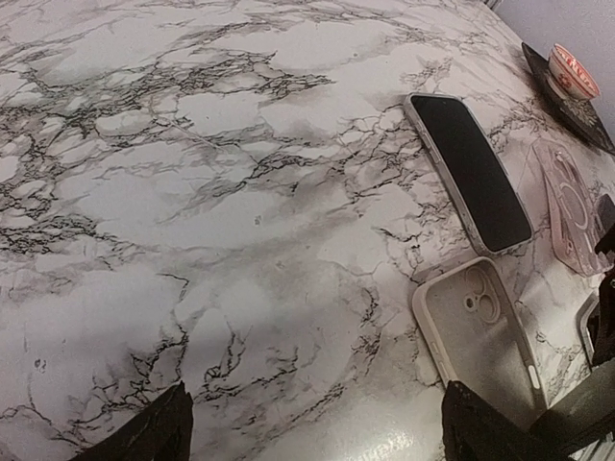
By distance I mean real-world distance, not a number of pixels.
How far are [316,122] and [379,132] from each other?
0.161ft

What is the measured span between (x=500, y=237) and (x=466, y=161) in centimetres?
6.6

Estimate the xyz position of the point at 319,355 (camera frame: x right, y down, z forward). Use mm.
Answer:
(3, 60, 158)

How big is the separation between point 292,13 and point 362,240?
25.2 cm

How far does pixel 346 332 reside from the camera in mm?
166

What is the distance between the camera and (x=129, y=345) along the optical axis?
0.439ft

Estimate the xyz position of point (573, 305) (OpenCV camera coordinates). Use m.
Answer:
(0.237, 0.063, 0.226)

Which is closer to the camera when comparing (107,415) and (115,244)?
(107,415)

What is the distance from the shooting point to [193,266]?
159 millimetres

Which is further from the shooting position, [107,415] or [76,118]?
[76,118]

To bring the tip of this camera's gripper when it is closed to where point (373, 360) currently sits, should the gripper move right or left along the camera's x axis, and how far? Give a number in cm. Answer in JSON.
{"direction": "right", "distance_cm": 3.1}

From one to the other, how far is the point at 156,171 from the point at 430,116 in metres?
0.212

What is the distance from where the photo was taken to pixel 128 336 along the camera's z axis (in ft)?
0.444

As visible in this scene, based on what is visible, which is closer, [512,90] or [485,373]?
[485,373]

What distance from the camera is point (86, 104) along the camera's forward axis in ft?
0.583

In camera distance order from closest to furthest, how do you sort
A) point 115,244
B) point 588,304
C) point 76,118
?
1. point 115,244
2. point 76,118
3. point 588,304

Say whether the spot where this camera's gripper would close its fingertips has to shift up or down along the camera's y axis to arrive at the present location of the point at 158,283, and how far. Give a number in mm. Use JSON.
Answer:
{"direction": "up", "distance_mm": 30}

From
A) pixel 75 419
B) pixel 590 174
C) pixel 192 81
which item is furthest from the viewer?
pixel 590 174

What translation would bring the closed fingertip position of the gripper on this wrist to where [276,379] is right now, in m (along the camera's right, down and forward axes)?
(-0.019, 0.017, 0.055)

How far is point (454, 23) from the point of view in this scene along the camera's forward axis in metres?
0.398

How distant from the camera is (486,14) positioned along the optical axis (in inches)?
19.58

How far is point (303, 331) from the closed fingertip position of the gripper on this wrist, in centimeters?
6.8

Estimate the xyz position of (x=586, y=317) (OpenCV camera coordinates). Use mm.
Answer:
(245, 72, 214)

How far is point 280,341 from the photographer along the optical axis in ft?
0.511

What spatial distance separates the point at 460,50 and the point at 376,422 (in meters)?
0.434

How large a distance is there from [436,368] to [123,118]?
0.830 feet

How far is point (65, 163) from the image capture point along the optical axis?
0.158 m
